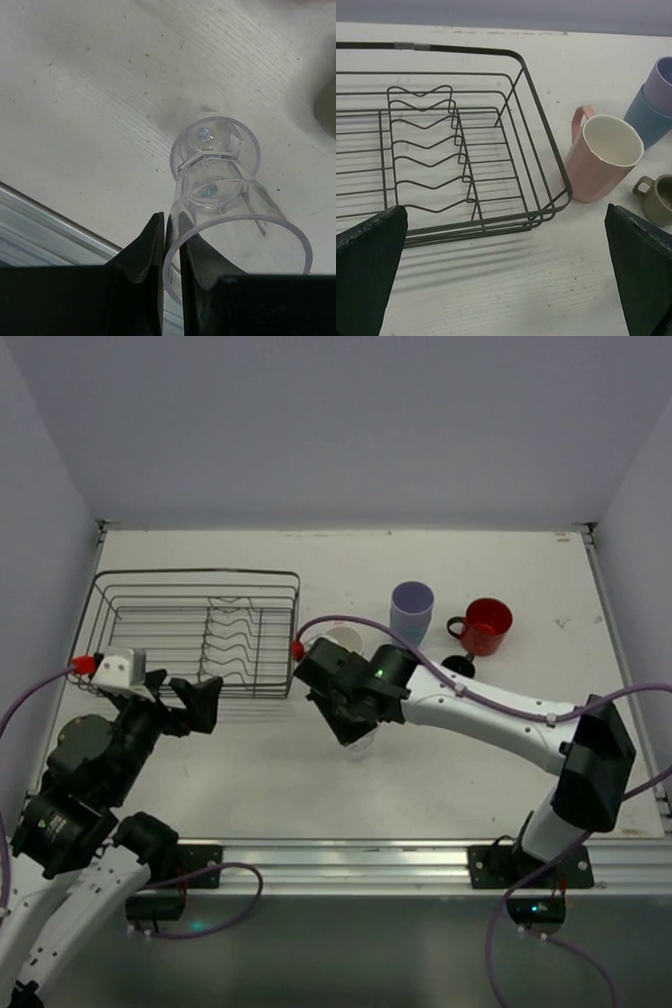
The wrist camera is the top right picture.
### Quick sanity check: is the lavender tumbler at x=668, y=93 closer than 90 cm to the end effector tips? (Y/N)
Y

